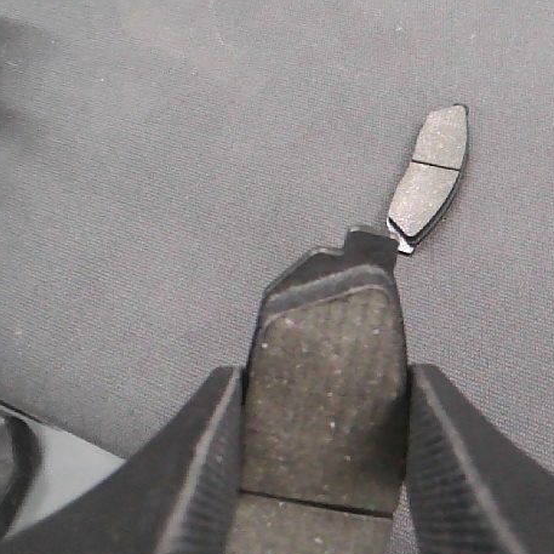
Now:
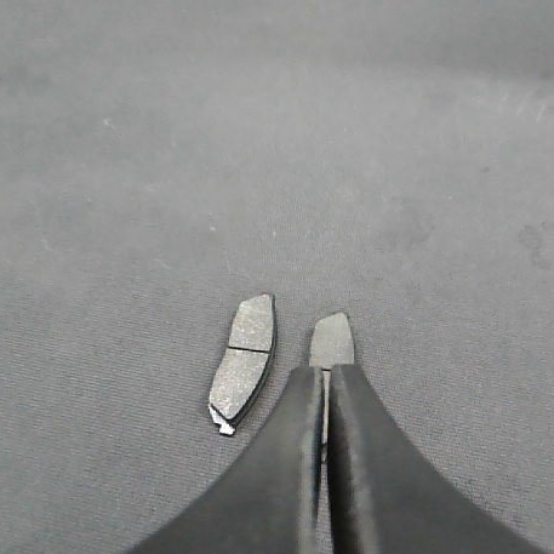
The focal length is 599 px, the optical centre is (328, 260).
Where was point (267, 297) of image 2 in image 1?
[460, 109]
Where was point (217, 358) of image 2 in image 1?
[398, 172]
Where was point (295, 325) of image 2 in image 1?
[490, 144]
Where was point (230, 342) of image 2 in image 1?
[415, 155]
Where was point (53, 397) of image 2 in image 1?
[227, 195]
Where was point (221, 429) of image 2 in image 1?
[399, 247]
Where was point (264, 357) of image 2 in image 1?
[454, 174]
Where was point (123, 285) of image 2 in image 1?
[298, 87]
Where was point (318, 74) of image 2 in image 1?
out of view
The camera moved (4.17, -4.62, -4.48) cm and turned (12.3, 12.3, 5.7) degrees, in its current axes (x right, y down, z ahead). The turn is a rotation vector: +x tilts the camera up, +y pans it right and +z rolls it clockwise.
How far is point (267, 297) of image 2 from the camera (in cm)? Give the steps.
In image 1: (460, 109)
Lens distortion: small
With the camera's turn undone = (460, 109) rotated by (-12.3, -12.3, -5.7) degrees = (319, 237)
Parallax in y = 237 - 297 = -60 px
Pixels from centre = 237 - 260 = -23 px
Depth = (focal length * move down - pixels from centre * move ahead) / parallax = (599 * (-4.62) - (-23) * (-4.48)) / (-60) = (-2767.38 - 103.04) / (-60) = -2870.42 / (-60) = 47.8 cm
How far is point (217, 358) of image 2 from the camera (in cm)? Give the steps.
In image 1: (398, 172)
Lens distortion: small
With the camera's turn undone = (398, 172) rotated by (-12.3, -12.3, -5.7) degrees = (266, 302)
Parallax in y = 302 - 358 = -56 px
Pixels from centre = 302 - 260 = 42 px
Depth = (focal length * move down - pixels from centre * move ahead) / parallax = (599 * (-4.62) - 42 * (-4.48)) / (-56) = (-2767.38 - (-188.16)) / (-56) = -2579.22 / (-56) = 46.1 cm
